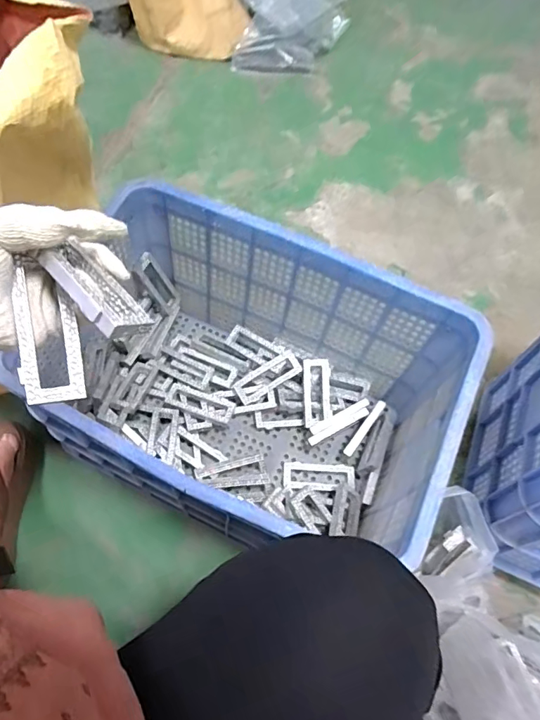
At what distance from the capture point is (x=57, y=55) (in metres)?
0.433

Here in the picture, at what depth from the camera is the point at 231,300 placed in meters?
0.806

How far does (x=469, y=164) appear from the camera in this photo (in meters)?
1.156

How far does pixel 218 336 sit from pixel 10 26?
50.1cm

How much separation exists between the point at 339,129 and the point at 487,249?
43.8cm

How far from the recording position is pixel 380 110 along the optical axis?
1228mm

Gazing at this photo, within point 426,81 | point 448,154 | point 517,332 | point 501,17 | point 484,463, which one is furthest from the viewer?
point 501,17

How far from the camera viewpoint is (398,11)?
1416mm

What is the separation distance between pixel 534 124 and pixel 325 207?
1.939 ft

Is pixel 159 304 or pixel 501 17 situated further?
pixel 501 17

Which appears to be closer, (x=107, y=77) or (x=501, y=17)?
(x=107, y=77)

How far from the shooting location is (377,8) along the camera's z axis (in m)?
1.383

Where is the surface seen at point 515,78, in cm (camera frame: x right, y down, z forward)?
(61.3, -70.5, 135.3)

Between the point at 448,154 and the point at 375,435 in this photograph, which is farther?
the point at 448,154

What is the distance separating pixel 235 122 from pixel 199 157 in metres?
0.130

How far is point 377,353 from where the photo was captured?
746 mm

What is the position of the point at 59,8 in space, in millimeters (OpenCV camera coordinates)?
(-216, -351, 497)

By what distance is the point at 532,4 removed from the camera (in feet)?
4.960

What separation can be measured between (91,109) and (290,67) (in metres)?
0.502

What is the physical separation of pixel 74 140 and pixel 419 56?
1161mm

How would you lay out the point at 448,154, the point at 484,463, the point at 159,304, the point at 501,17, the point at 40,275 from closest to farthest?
1. the point at 40,275
2. the point at 484,463
3. the point at 159,304
4. the point at 448,154
5. the point at 501,17

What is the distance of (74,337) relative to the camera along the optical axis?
0.341m

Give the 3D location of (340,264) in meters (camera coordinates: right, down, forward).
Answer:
(0.087, -0.120, 0.640)
